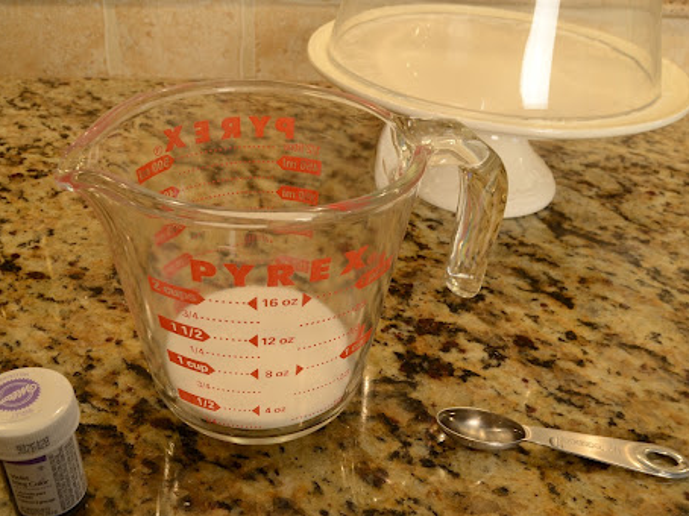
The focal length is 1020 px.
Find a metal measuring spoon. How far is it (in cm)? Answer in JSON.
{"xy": [562, 440], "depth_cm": 40.7}
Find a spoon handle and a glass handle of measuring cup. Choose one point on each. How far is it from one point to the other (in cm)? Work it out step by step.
Spoon handle: at (615, 451), depth ≈ 40.4 cm
Glass handle of measuring cup: at (469, 201), depth ≈ 40.5 cm
Gap across the image ≈ 11.5 cm
Depth gap = 40.5 - 40.4 = 0.1 cm
Distance = sqrt(gap across the image^2 + depth gap^2) = sqrt(11.5^2 + 0.1^2) = 11.5 cm
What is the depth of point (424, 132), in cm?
39.7
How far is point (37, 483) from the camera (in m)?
0.35
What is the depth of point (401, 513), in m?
0.38
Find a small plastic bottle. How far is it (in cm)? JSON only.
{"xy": [32, 439], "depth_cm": 33.7}
